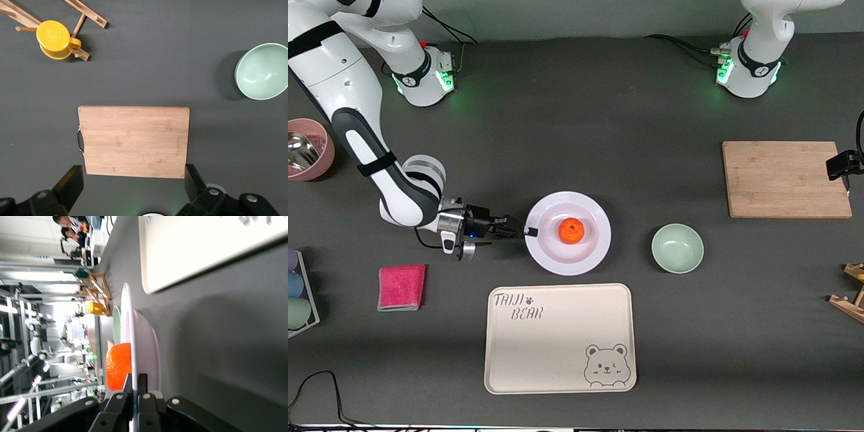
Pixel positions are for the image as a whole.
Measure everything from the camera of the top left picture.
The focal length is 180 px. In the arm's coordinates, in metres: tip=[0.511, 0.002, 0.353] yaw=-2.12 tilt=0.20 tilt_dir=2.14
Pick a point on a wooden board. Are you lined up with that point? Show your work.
Wooden board: pixel (133, 141)
Spot straight below the gripper: (152, 98)
Gap right in the image: about -0.058 m
Gap up in the image: about -0.131 m
Image right, in the arm's axes = (cos(yaw), sin(yaw)) = (cos(-2.12), sin(-2.12)) = (-0.522, -0.853)
Image up, in the arm's axes = (-sin(yaw), cos(yaw)) = (0.853, -0.522)
Move = gap right * image right + gap up * image up = -0.058 * (-0.522, -0.853) + (-0.131) * (0.853, -0.522) = (-0.081, 0.118) m
Goal = tip + move = (0.511, 0.002) + (-0.081, 0.118) = (0.430, 0.120) m
Distance to move = sqrt((-0.081)^2 + 0.118^2) = 0.143 m
Lined up (within 0.02 m)? 0.143 >= 0.02, so no
